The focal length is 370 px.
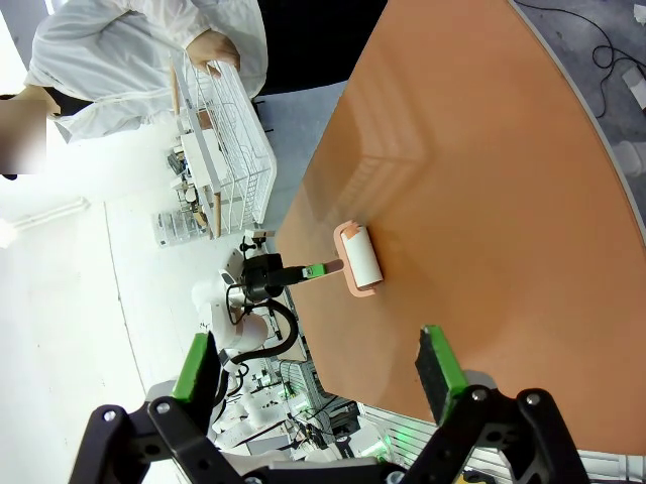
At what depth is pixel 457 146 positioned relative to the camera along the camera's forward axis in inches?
15.82

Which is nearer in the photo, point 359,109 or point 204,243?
point 359,109

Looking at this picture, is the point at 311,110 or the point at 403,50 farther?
the point at 311,110

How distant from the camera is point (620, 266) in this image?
9.28 inches

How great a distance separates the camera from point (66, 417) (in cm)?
349.0

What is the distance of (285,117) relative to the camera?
3.47 m

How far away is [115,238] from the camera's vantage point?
4572 mm

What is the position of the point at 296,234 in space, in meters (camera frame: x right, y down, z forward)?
(-0.088, -0.047, 1.173)

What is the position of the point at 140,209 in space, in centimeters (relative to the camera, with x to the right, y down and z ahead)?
(-267.6, -58.5, 487.6)

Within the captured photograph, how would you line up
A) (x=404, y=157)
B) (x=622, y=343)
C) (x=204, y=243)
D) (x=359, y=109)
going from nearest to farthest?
(x=622, y=343), (x=404, y=157), (x=359, y=109), (x=204, y=243)

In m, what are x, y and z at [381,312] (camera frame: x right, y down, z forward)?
(0.114, 0.126, 0.717)

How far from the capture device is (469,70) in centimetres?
34.4

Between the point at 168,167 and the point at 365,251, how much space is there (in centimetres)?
473.6

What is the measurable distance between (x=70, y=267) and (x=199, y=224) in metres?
2.03

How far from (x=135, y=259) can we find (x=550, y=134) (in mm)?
5185

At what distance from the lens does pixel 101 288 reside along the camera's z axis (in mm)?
4276

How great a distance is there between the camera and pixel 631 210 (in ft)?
0.71

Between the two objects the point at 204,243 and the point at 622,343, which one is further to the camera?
the point at 204,243

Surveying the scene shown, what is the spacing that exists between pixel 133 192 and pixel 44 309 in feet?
6.94

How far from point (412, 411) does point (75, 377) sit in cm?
474.5

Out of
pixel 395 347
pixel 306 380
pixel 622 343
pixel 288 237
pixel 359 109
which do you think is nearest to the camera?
pixel 622 343

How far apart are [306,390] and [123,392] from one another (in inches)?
126.53

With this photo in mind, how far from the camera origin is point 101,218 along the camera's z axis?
14.933 feet
